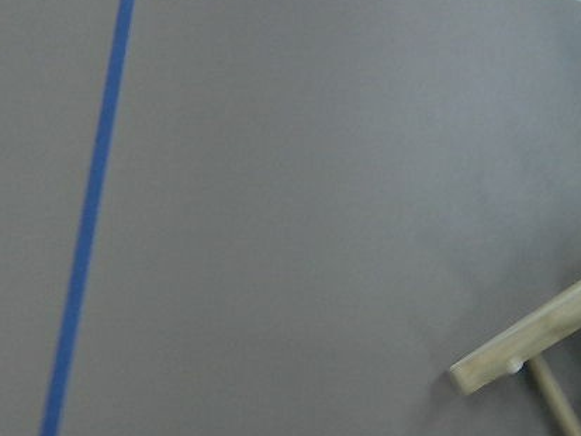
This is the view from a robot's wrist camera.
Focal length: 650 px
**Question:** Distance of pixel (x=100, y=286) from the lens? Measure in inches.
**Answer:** Pixel (x=100, y=286) sits about 15.8 in away.

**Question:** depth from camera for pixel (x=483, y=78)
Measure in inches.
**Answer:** Depth: 21.1 in.

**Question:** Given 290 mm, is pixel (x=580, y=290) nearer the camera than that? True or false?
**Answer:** false

